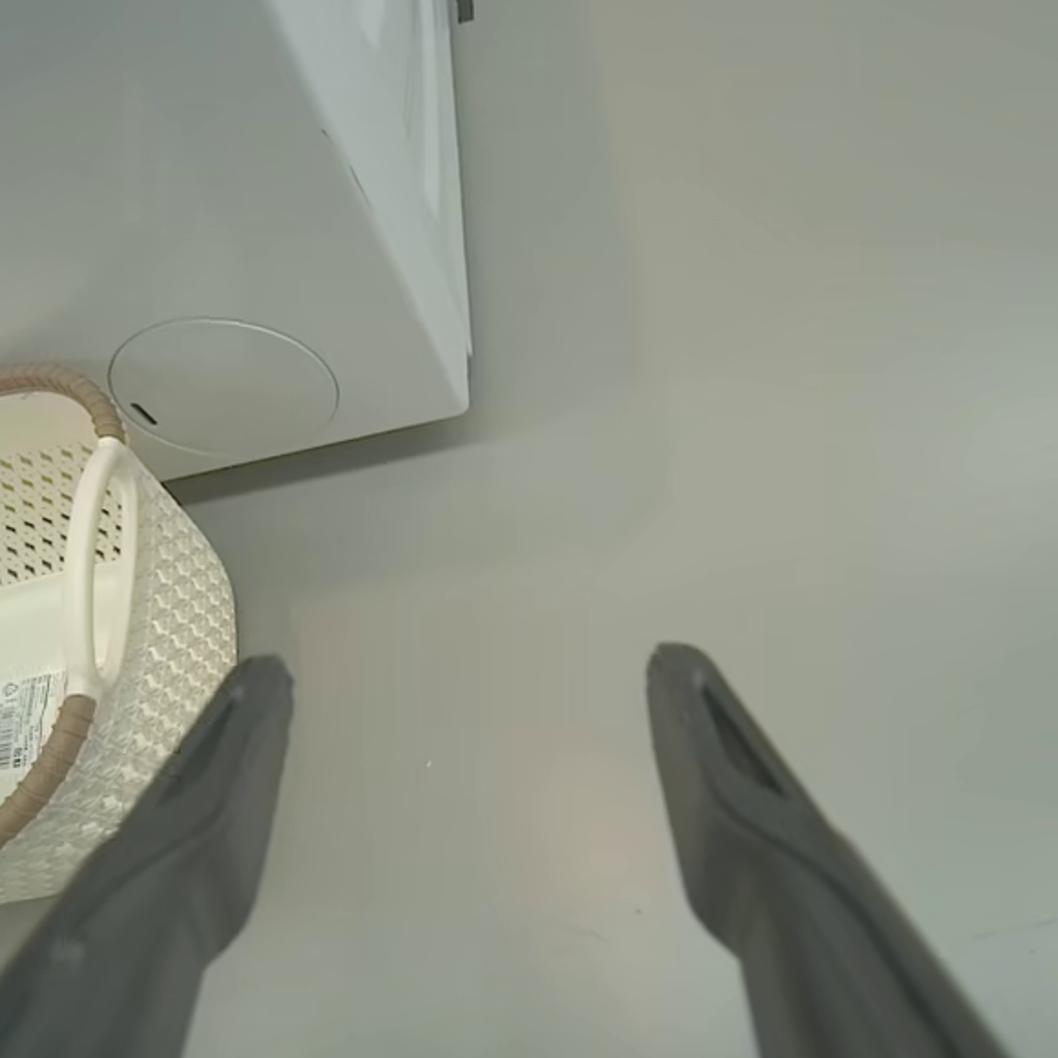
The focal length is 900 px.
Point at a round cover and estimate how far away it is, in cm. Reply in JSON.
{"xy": [221, 385], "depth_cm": 45.5}
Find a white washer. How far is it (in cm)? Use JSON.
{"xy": [37, 181], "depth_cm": 34.0}
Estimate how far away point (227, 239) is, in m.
0.372
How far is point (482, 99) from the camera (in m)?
0.643
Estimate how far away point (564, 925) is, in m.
0.406
